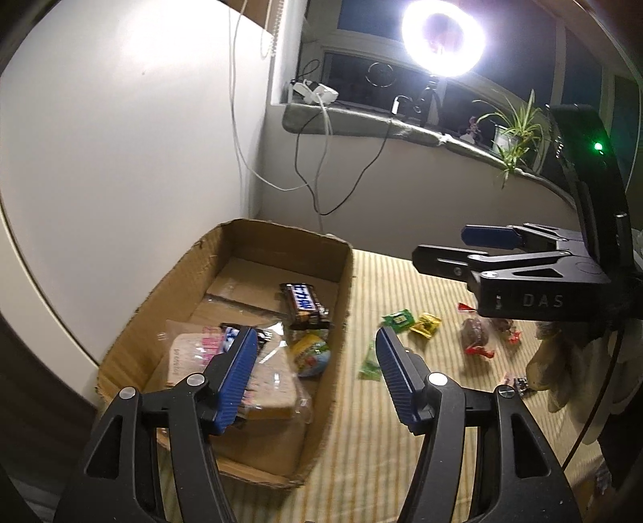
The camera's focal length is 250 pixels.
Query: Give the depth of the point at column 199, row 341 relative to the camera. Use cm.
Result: 17.1 cm
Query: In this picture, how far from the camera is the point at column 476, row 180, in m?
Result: 0.583 m
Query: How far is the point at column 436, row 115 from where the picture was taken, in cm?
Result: 107.0 cm
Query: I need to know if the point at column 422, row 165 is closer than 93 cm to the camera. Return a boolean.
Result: true
